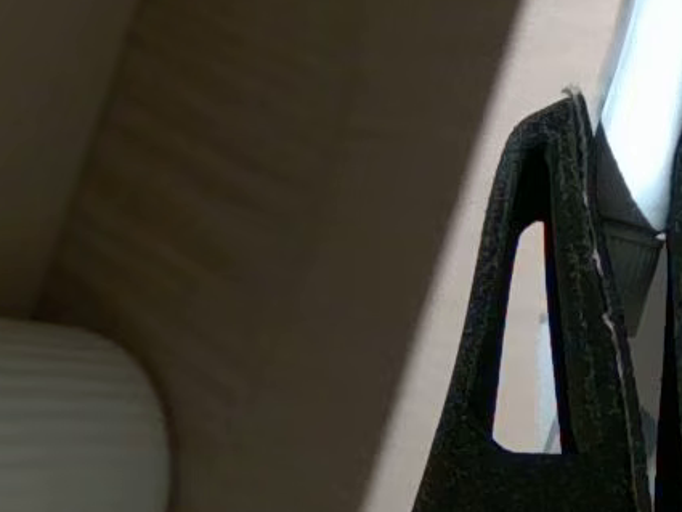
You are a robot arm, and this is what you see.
Can you tell how far pixel (228,453) is from the camera? Answer: around 12.1 in
Could you work out the distance between pixel (268,241) and pixel (583,58)? Answer: around 4.2 in
At what distance from the camera does pixel (421,220) appear? Answer: around 11.0 in
what depth is pixel (37,222) at Answer: around 14.6 in
Find the depth of pixel (268,241). Answer: around 12.2 in
